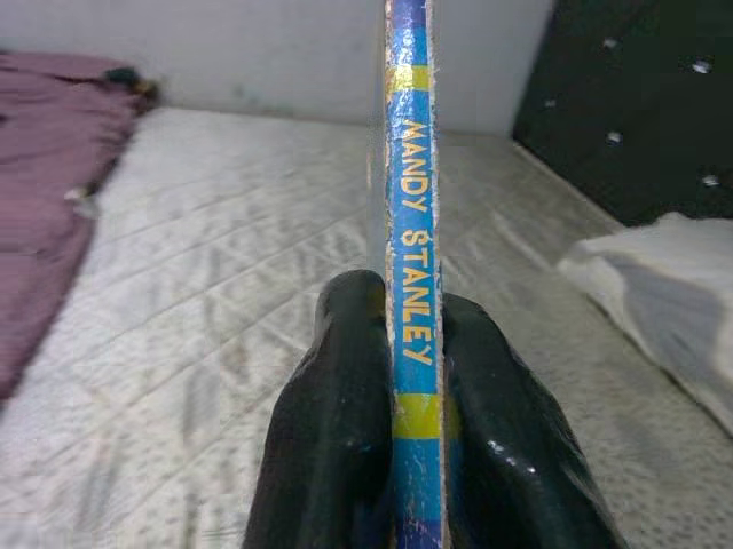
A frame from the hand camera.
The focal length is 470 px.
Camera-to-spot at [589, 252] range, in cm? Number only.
81
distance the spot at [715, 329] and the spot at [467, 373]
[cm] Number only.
69
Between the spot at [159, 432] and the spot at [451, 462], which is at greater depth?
spot at [159, 432]
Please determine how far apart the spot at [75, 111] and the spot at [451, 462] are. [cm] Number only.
118
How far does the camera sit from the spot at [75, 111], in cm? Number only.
98
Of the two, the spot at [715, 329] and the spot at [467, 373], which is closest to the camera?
spot at [467, 373]
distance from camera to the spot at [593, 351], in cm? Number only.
70
